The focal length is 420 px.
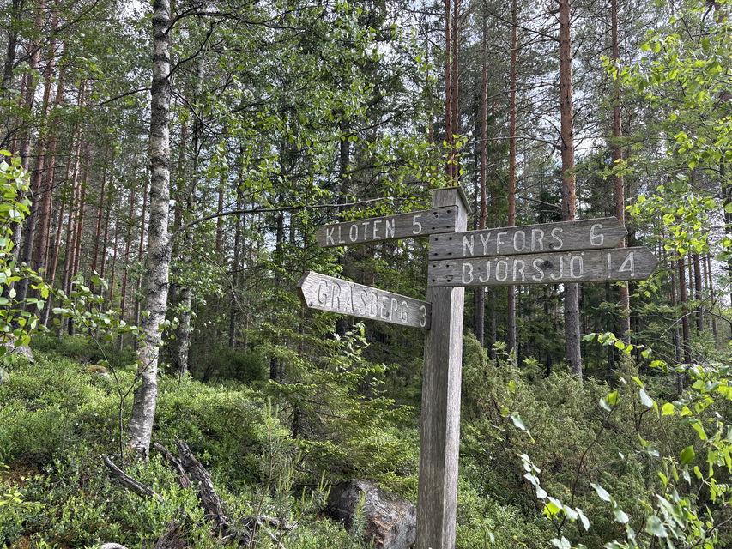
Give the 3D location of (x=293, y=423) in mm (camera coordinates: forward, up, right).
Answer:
(5859, -2076, -1005)

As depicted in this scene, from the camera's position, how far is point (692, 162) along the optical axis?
3.95 meters

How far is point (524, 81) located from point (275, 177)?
11131 millimetres

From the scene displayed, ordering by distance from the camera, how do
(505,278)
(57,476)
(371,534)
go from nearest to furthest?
(505,278) → (57,476) → (371,534)

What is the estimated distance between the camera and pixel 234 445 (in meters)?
5.64

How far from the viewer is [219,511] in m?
3.79

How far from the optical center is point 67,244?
59.9 ft

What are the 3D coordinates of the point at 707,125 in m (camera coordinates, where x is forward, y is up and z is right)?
(4.87, 1.73, 3.96)

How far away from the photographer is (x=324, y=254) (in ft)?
21.9

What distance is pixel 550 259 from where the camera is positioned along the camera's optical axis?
2561 mm

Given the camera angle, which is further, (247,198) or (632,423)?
(247,198)

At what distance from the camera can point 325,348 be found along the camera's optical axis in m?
6.07

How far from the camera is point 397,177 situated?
25.8 ft

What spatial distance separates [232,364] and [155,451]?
27.1ft

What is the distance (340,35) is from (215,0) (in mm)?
1857

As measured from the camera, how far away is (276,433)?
4945mm

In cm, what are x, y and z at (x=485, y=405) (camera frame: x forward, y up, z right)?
(660, -206, 187)

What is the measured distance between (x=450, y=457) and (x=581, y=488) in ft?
12.0

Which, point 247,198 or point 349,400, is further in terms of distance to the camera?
point 247,198

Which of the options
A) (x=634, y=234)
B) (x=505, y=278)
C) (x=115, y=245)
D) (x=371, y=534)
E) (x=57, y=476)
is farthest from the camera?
(x=115, y=245)

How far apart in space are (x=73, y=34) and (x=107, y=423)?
7663mm

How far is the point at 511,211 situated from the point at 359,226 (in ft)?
35.2
